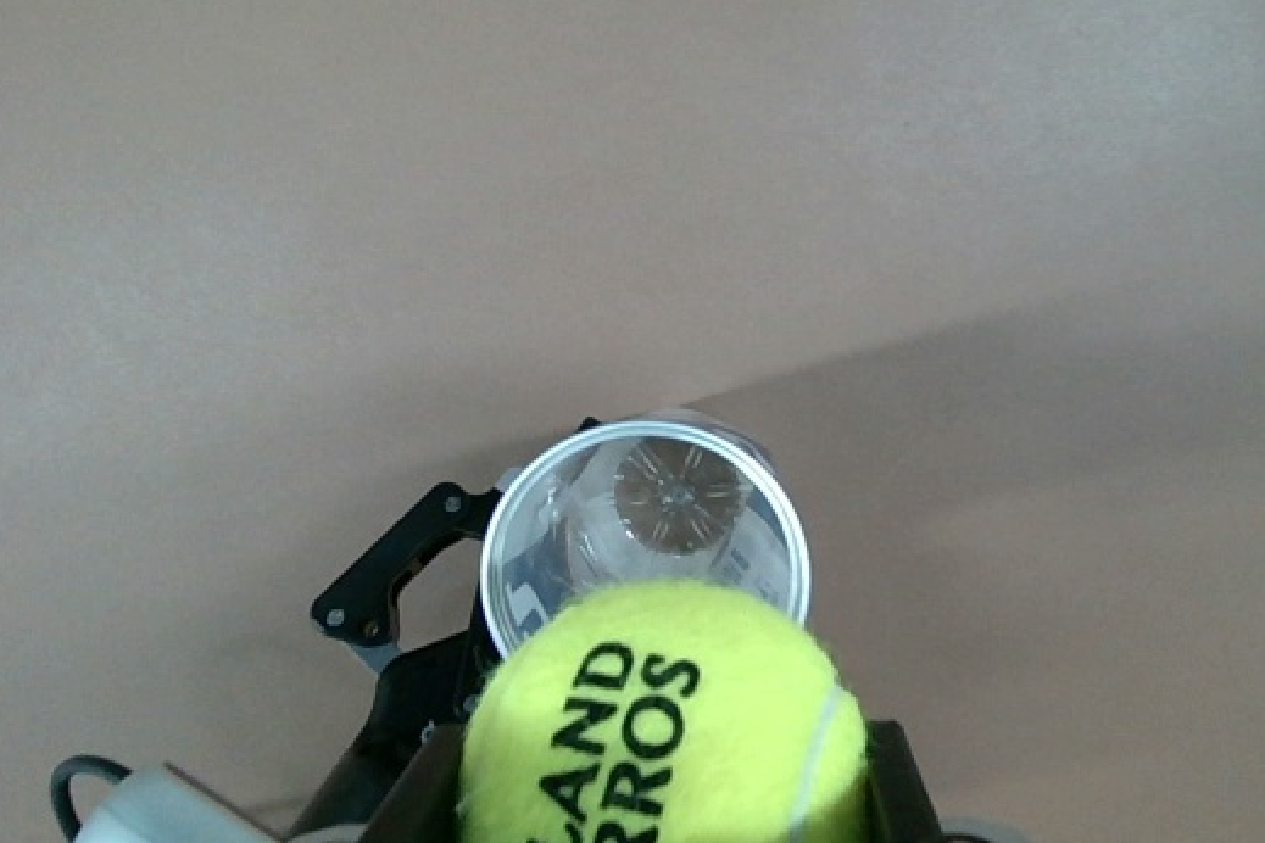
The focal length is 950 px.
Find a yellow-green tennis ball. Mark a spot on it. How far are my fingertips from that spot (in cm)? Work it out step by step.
Where the fingertips would meet: pixel (667, 761), depth ≈ 16.4 cm
Yellow-green tennis ball: pixel (661, 802), depth ≈ 11.7 cm
Forward = object depth − fingertip depth = 11.7 − 16.4 = -4.7 cm
Right of the fingertips ≈ 0.2 cm
Down from the fingertips ≈ -1.2 cm
Straight-line distance = √(forward² + right² + down²) = √((-4.7)² + 0.2² + (-1.2)²) = 4.9 cm
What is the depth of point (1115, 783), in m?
0.450
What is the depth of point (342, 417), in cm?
42.5
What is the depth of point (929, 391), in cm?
41.8
